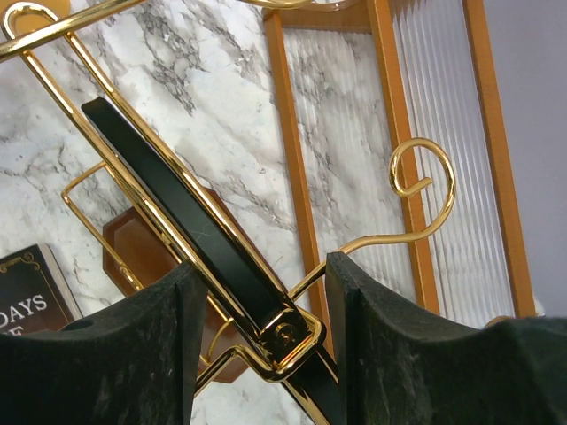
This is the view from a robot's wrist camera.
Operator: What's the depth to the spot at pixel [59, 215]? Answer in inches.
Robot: Its depth is about 13.3 in.
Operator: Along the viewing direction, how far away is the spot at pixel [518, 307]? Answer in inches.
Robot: I'd say 13.8 in.
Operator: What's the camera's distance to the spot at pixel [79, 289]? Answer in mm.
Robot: Estimated at 339 mm.
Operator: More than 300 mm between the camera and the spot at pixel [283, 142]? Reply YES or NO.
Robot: YES
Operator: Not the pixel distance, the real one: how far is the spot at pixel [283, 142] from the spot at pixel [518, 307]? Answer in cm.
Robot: approx 31.4 cm
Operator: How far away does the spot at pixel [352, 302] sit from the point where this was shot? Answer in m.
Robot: It's about 0.091 m away.
